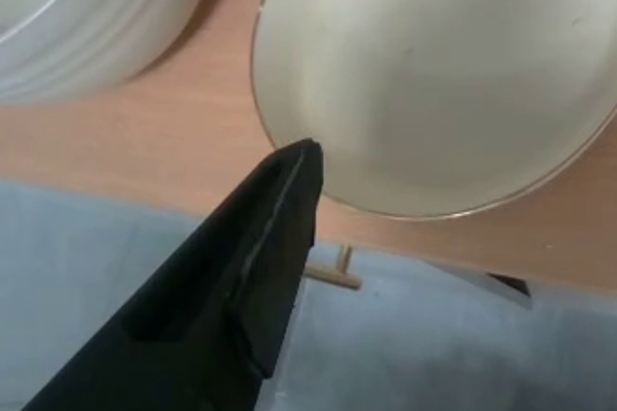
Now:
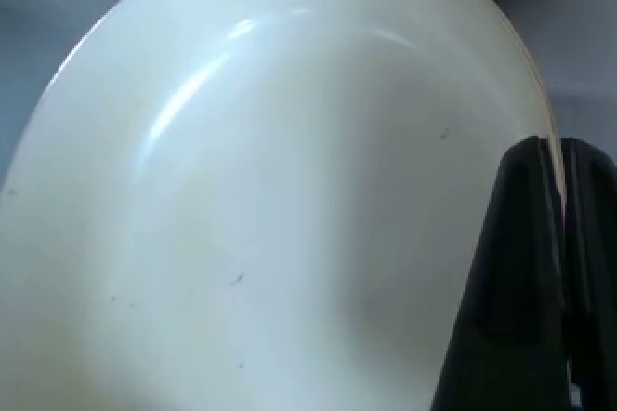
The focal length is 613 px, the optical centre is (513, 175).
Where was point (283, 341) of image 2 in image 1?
out of view
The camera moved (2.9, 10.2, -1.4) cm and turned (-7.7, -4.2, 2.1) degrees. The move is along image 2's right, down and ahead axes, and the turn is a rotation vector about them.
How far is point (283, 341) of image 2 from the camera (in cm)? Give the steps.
Same point in image 1: out of view, so can't triangulate
Depth ~ 17.1 cm
